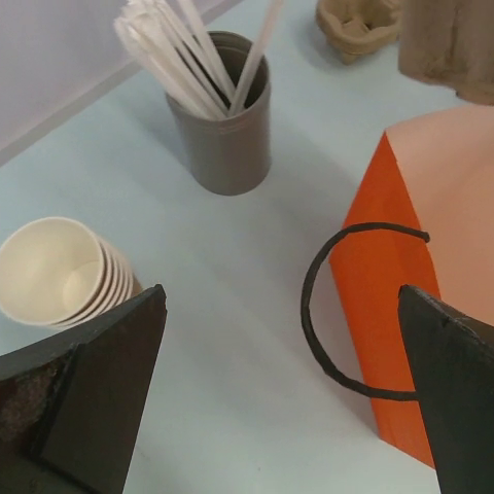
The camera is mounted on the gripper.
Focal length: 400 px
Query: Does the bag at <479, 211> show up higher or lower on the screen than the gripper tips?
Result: The bag at <479, 211> is higher in the camera image.
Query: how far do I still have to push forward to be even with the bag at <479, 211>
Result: The bag at <479, 211> is 8.4 centimetres ahead.
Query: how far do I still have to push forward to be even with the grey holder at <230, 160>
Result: The grey holder at <230, 160> is 26.7 centimetres ahead.
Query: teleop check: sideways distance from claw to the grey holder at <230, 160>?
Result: 5.6 centimetres to the left, more or less.
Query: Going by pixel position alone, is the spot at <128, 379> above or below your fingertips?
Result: In the picture, the spot at <128, 379> is below the fingertips.
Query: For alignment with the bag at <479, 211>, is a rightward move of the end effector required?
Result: yes
